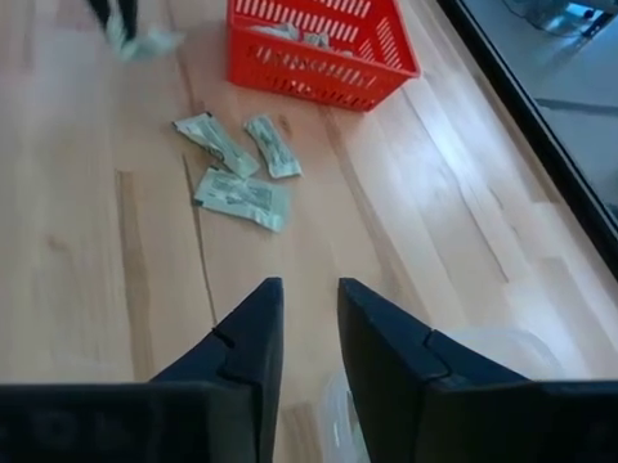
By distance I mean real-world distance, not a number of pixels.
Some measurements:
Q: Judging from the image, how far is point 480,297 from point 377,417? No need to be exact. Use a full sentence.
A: Measured in 3D, the distance from point 480,297 to point 377,417 is 0.26m.
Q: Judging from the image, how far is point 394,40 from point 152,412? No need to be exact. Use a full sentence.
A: Measured in 3D, the distance from point 394,40 to point 152,412 is 0.38m.
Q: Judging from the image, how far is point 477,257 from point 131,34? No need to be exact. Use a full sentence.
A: Measured in 3D, the distance from point 477,257 to point 131,34 is 0.28m.
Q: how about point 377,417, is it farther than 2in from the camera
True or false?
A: true
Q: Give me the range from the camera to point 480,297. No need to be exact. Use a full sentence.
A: Point 480,297 has a depth from the camera of 0.31m.
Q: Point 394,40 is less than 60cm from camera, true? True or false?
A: true
